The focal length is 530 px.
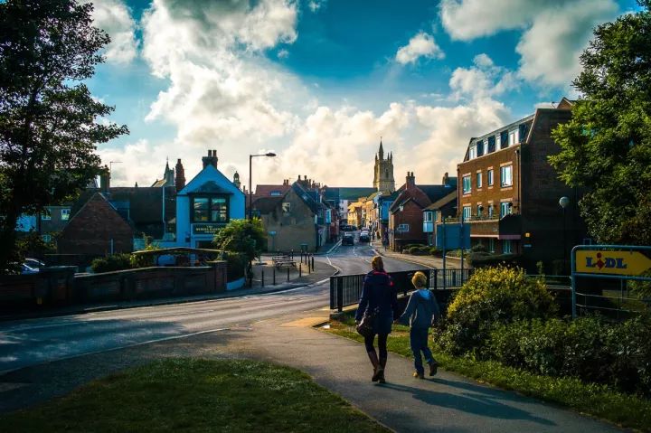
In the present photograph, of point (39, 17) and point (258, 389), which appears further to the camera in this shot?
point (39, 17)

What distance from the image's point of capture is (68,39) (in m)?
18.5

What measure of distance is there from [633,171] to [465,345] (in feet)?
59.3

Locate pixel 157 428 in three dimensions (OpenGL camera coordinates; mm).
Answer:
(-1843, -2335, -5812)

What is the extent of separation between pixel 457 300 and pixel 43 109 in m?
15.2

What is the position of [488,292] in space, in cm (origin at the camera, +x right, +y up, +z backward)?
(338, -157, -1096)

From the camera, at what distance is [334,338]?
1349cm

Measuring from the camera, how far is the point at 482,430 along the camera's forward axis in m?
6.11

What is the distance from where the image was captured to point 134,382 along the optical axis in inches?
311

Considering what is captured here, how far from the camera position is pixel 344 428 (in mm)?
5840

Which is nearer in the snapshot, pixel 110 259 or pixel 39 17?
pixel 39 17

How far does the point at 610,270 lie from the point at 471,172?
43745 millimetres

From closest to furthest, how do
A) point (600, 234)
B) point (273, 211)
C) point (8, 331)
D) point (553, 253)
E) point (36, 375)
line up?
point (36, 375) < point (8, 331) < point (600, 234) < point (553, 253) < point (273, 211)

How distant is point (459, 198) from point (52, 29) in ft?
150

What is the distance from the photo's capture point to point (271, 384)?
7848 millimetres

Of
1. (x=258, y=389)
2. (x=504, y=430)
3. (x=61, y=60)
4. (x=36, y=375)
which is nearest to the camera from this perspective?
(x=504, y=430)

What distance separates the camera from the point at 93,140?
20.1 metres

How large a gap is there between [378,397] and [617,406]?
3.04 meters

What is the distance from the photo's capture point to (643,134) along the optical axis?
2250cm

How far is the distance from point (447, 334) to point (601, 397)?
13.3 ft

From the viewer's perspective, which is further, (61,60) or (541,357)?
(61,60)

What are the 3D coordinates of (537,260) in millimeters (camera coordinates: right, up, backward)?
(17049, -3562, -42531)

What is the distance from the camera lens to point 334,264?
171ft
